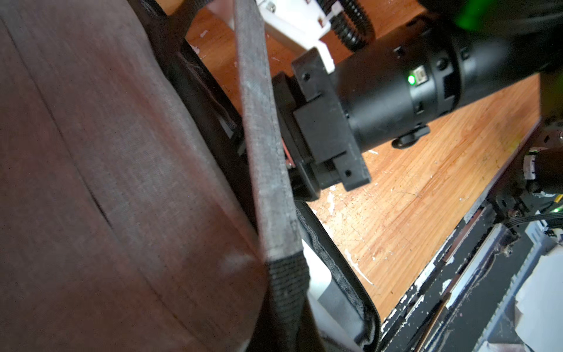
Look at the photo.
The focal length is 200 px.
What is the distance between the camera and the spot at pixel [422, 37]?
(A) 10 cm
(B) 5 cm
A
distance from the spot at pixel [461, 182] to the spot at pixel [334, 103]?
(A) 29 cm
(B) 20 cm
A
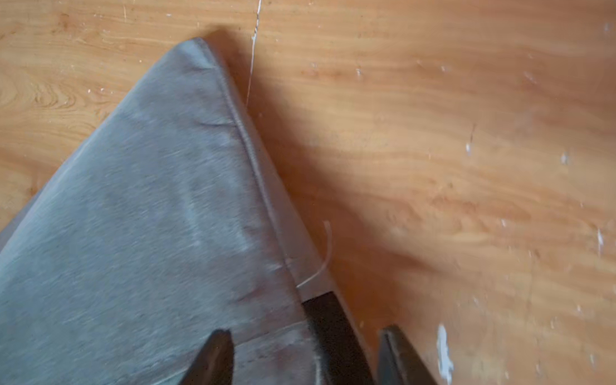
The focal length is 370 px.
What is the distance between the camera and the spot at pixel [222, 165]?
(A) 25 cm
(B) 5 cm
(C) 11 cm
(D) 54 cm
A
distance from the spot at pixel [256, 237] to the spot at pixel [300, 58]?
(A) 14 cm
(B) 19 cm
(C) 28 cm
A
